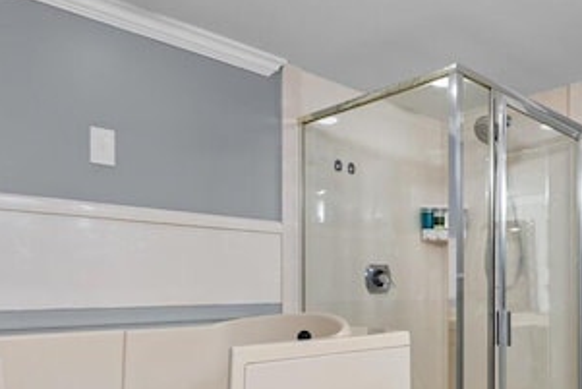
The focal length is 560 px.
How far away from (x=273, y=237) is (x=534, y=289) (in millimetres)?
1130

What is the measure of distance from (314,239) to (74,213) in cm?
96

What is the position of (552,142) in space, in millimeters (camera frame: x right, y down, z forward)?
(1177, -238, 2411)

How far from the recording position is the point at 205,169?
2264 millimetres

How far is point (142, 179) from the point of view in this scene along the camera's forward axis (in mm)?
2113

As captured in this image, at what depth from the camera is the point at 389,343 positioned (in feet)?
5.03

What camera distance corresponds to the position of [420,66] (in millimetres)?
2498

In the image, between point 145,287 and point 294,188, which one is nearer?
point 145,287

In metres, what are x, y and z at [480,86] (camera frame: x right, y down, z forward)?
(0.71, -0.40, 2.06)

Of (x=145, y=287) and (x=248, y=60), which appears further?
(x=248, y=60)

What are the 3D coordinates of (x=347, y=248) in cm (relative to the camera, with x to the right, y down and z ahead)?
(25, 24, 241)

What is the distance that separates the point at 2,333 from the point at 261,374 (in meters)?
0.92

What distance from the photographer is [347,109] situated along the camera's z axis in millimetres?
2430

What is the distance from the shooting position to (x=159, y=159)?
216 cm

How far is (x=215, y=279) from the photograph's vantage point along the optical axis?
2.18 metres

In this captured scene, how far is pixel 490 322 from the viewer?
1.98 meters

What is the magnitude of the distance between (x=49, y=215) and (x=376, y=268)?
1213 millimetres

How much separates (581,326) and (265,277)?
4.91 feet

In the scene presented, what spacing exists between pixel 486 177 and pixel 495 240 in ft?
0.81

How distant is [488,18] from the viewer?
2.04 m
